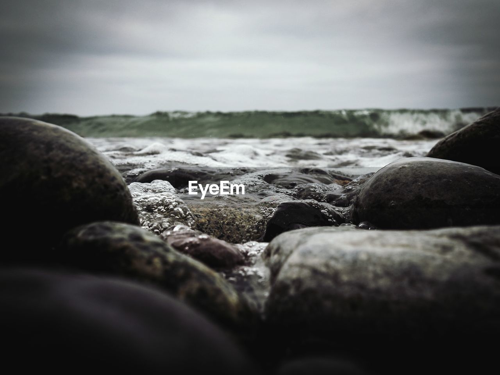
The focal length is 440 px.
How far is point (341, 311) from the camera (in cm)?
29.1
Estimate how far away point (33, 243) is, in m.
0.357
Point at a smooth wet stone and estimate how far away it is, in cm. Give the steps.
Position in the image: (153, 268)
Edge pixels: (66, 233), (251, 310)
Size in pixels = √((251 − 66)² + (310 − 233)²) = 200 px
True size ≈ 14.0 cm
Distance = focal length × true size / size in pixels = 440 × 14.0 / 200 = 30.8 cm
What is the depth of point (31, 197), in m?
0.354
